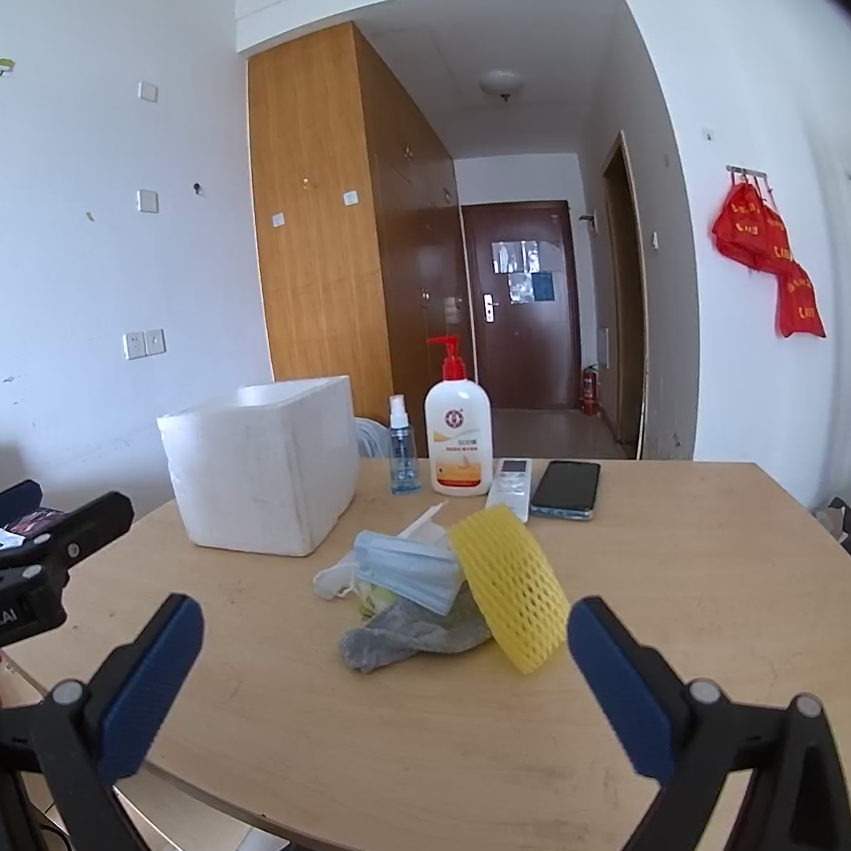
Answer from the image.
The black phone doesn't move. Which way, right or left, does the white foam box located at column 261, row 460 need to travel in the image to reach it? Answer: Right.
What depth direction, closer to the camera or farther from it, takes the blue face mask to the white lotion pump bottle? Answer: Farther.
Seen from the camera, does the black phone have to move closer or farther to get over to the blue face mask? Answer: Closer.
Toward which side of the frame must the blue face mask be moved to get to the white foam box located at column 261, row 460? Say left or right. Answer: Left.
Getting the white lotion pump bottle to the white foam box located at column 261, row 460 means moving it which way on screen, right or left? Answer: Left.
